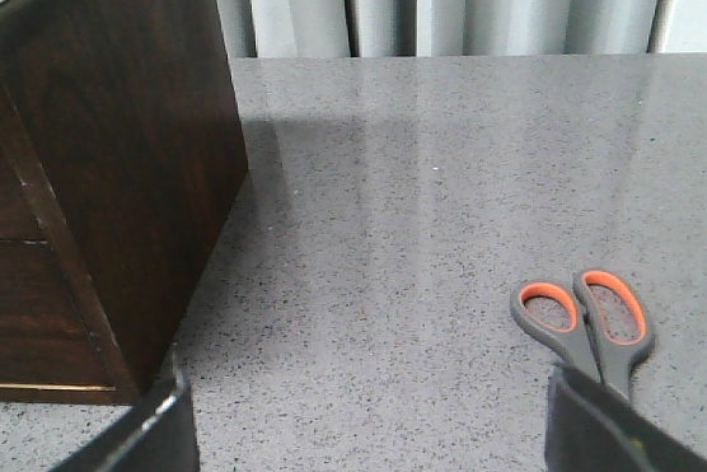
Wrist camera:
Relative to the scissors, is steering to the right a move toward or away from it?
(A) toward
(B) away from
A
To hide the scissors, which half of the photo should you cover, the left or right?
(A) right
(B) left
A
Is a left pan the correct fix for the drawer at (23, 331) being off-centre?
(A) yes
(B) no
A
